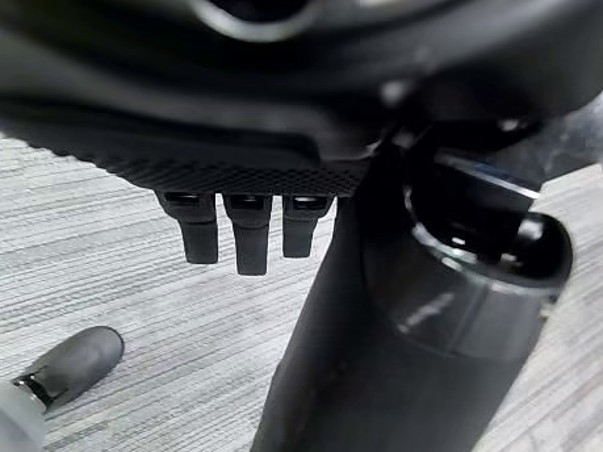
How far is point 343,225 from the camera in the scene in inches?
2.69

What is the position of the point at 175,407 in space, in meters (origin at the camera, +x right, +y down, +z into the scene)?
(-0.175, 0.252, 0.524)

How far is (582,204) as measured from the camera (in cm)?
104.7

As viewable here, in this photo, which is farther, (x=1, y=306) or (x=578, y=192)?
(x=578, y=192)

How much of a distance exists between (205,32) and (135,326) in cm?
55.5

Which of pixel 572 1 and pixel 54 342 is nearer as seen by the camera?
pixel 572 1

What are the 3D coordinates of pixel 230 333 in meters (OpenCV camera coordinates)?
(-0.107, 0.161, 0.580)

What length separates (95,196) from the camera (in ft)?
1.824

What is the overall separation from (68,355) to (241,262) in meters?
0.410

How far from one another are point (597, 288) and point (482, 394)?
119.9 cm

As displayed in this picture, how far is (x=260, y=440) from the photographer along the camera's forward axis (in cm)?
7.9

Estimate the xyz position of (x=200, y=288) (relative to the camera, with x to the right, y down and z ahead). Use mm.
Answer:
(-150, 93, 579)

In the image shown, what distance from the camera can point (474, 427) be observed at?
0.062 meters

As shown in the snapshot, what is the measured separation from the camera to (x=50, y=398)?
1.431ft

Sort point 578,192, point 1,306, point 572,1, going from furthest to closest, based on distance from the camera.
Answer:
1. point 578,192
2. point 1,306
3. point 572,1

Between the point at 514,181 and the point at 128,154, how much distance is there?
0.061 metres

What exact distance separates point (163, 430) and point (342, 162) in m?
0.563

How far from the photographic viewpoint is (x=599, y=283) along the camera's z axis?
1016 millimetres

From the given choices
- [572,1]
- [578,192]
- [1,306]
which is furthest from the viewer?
[578,192]

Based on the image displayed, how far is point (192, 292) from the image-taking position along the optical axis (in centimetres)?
57.3

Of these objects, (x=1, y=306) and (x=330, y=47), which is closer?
(x=330, y=47)

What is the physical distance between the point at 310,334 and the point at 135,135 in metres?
0.042

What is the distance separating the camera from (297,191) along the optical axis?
8.7 cm
